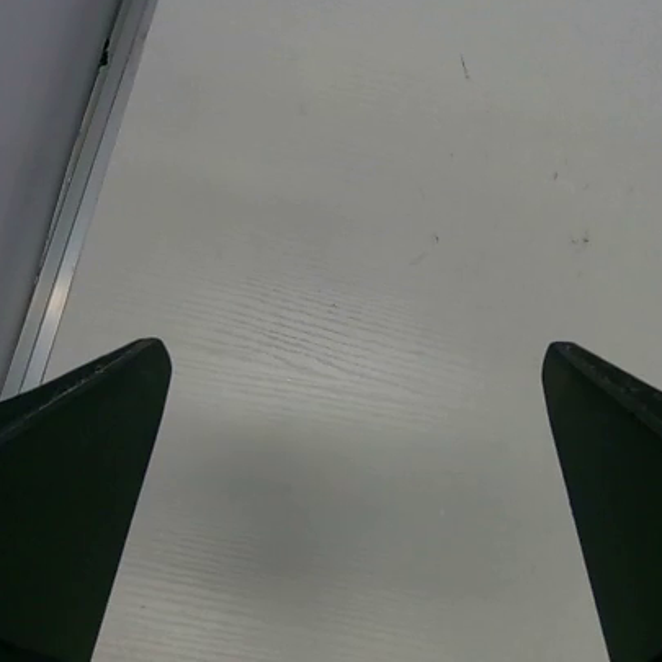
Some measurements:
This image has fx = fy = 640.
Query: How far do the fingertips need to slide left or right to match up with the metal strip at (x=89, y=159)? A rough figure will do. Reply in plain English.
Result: Lining my fingers up with the metal strip at (x=89, y=159) takes a sideways move of 16 cm to the left.
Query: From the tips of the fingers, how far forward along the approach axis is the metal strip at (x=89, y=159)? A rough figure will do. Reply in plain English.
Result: The axial distance from the jaws to the metal strip at (x=89, y=159) is 20 cm.
